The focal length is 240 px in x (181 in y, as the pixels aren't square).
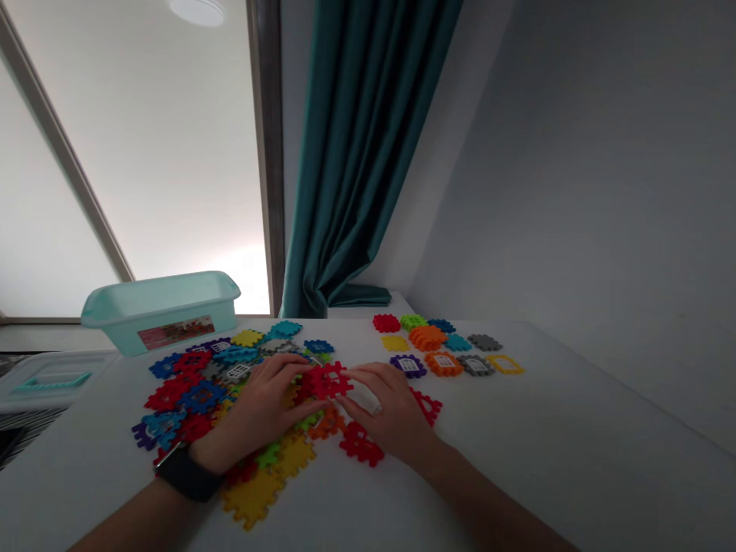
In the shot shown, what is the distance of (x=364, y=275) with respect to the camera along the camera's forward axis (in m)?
1.225

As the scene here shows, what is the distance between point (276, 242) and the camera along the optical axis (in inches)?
40.90

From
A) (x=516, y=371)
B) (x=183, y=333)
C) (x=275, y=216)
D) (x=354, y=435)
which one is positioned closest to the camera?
(x=354, y=435)

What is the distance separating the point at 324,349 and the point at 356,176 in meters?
0.742

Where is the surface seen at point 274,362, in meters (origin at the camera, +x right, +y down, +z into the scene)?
(-0.120, 0.149, 0.294)

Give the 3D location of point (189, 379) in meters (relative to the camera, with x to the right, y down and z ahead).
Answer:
(-0.281, 0.219, 0.339)

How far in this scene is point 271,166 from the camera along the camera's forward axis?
84.6 centimetres

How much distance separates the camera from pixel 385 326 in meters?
0.565

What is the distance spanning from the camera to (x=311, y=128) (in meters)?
0.683

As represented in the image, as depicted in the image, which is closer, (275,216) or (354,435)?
(354,435)

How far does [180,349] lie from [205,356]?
0.068m

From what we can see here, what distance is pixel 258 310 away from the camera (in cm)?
142.2

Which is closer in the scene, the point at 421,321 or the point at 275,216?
the point at 421,321

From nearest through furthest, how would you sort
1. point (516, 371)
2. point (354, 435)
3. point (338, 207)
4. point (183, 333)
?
point (354, 435)
point (183, 333)
point (516, 371)
point (338, 207)

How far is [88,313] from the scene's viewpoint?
318 millimetres

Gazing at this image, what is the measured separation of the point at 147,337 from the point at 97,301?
0.122m

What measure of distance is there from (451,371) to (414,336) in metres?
0.105

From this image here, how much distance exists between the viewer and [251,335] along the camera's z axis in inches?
18.09

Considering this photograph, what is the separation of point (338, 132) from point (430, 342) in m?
0.806

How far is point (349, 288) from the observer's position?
4.075ft

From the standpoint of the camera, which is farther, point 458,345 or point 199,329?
point 458,345

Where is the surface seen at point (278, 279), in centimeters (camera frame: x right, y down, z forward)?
(-45.6, 2.7, 116.7)

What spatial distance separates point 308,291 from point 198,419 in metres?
0.846
